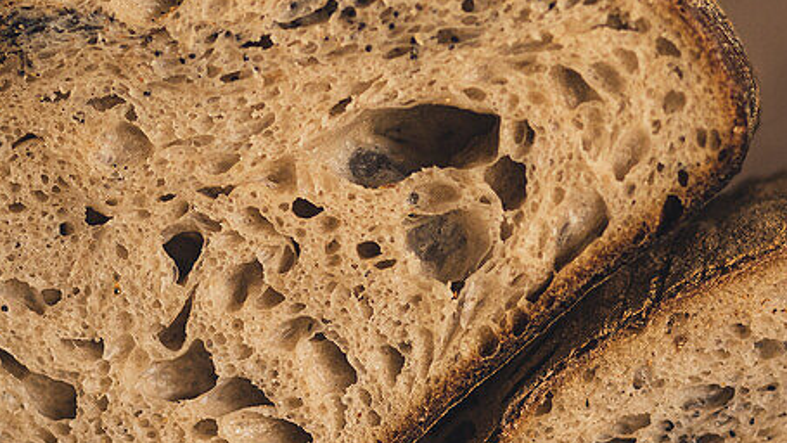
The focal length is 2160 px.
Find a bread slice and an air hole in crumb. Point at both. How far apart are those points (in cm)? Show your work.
Bread slice: pixel (191, 256), depth ~ 38.9 cm
Air hole in crumb: pixel (412, 142), depth ~ 38.6 cm
Difference across the image ~ 4.4 cm
Depth difference = 38.9 - 38.6 = 0.3 cm
Straight-line distance = sqrt(difference across the image**2 + depth difference**2) = sqrt(4.4**2 + 0.3**2) = 4.4 cm
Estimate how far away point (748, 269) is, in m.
0.367
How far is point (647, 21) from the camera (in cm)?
37.1
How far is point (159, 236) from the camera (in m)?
0.381
